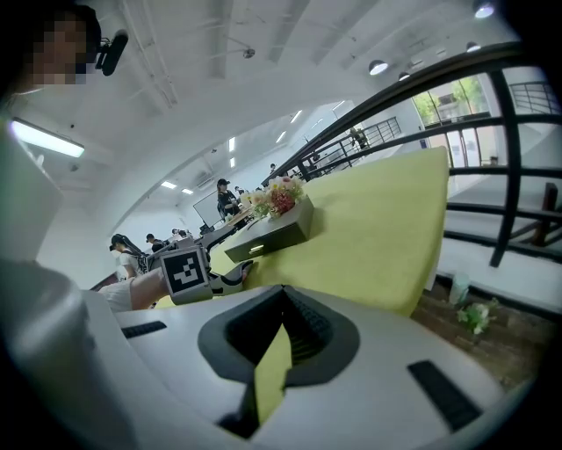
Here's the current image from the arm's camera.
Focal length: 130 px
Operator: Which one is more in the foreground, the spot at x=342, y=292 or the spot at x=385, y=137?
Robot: In the depth comparison of the spot at x=342, y=292 and the spot at x=385, y=137, the closer one is the spot at x=342, y=292.
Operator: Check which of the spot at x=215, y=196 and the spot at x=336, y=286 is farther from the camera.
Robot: Of the spot at x=215, y=196 and the spot at x=336, y=286, the camera is farther from the spot at x=215, y=196.
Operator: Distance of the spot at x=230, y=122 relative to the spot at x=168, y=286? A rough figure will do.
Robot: The vector from the spot at x=168, y=286 to the spot at x=230, y=122 has a length of 3.0 m.
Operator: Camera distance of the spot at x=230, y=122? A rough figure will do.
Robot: Looking through the camera, the spot at x=230, y=122 is about 2.1 m away.
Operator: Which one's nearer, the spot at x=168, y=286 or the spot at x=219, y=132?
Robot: Of the spot at x=168, y=286 and the spot at x=219, y=132, the camera is closer to the spot at x=168, y=286.
